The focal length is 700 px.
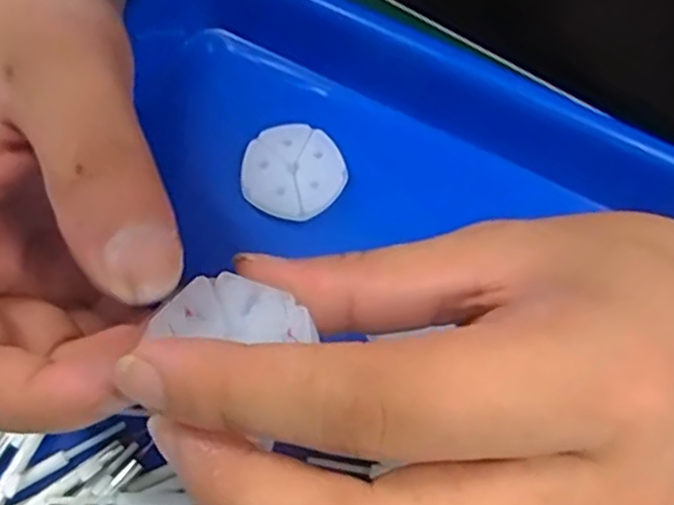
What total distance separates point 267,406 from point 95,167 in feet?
0.203

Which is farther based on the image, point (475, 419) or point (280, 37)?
point (280, 37)

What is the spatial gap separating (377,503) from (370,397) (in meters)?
0.021

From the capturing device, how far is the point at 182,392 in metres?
0.126

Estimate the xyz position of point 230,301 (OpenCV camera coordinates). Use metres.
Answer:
(-0.025, 0.012, 0.159)

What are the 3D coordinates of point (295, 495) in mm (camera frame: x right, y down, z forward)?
(-8, 44, 123)

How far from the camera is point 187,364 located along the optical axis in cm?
12.7

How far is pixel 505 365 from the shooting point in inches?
4.61

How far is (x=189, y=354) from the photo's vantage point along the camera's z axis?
5.04 inches

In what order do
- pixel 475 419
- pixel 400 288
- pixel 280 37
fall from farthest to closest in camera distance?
1. pixel 280 37
2. pixel 400 288
3. pixel 475 419

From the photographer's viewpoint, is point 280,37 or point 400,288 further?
point 280,37

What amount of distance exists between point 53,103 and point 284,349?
0.240 ft

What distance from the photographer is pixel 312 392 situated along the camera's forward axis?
117 millimetres

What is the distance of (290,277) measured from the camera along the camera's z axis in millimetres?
164

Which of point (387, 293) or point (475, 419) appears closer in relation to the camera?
point (475, 419)

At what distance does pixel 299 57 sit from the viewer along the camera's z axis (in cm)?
31.6

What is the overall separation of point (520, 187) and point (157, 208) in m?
0.183

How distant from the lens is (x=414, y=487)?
0.394ft

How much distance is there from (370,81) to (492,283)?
0.179 m

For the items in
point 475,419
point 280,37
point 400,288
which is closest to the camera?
point 475,419

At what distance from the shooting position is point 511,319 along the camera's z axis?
0.129m

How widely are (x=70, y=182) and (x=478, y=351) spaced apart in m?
0.086

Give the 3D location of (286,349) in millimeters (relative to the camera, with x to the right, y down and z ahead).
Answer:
(-9, 18, 125)
